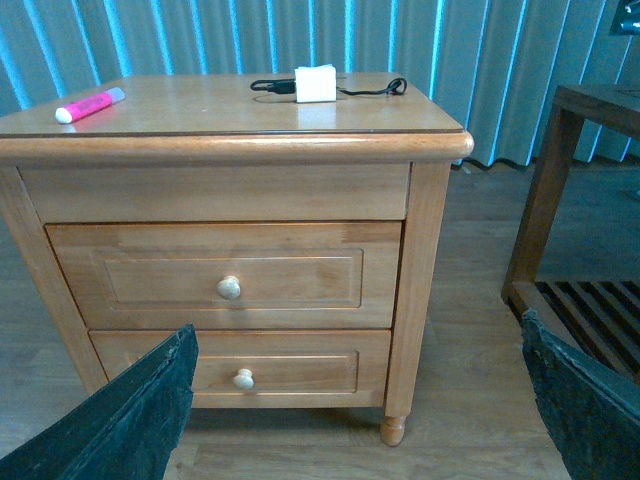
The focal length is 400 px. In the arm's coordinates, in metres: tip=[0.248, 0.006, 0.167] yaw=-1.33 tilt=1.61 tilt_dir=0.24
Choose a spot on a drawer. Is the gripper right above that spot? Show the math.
Drawer: at (301, 275)
Going straight down, the gripper lands: below the image
Offset right in the image ≈ -0.034 m
Offset up in the image ≈ 0.292 m
Image right, in the arm's axes = (cos(yaw), sin(yaw)) = (cos(-1.33), sin(-1.33)) = (0.238, -0.971)
Image up, in the arm's axes = (-sin(yaw), cos(yaw)) = (0.971, 0.238)
Move = offset right × image right + offset up × image up = -0.034 × (0.238, -0.971) + 0.292 × (0.971, 0.238) = (0.275, 0.103) m
Target = tip + move = (0.248, 0.006) + (0.275, 0.103) = (0.523, 0.109) m
Length of the move = √(0.275² + 0.103²) = 0.294 m
Lined up (within 0.02 m)? 0.294 ≥ 0.02, so no
